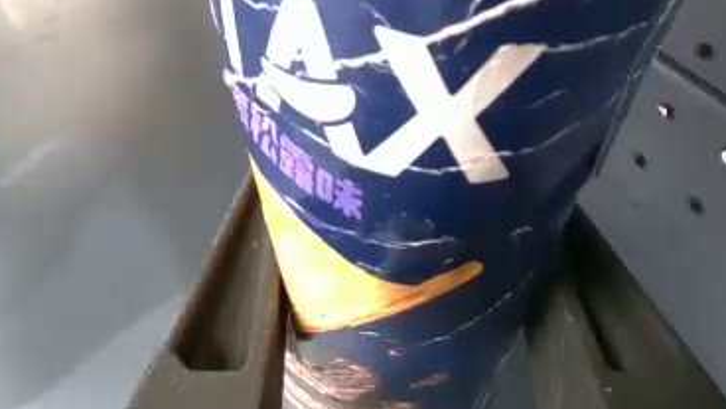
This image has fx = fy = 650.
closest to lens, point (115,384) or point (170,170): point (115,384)
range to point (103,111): 26.1 centimeters
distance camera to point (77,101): 26.4 centimeters
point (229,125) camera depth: 26.2 centimeters
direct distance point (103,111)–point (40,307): 9.2 centimeters
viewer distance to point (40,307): 20.2 centimeters
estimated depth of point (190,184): 24.0 centimeters
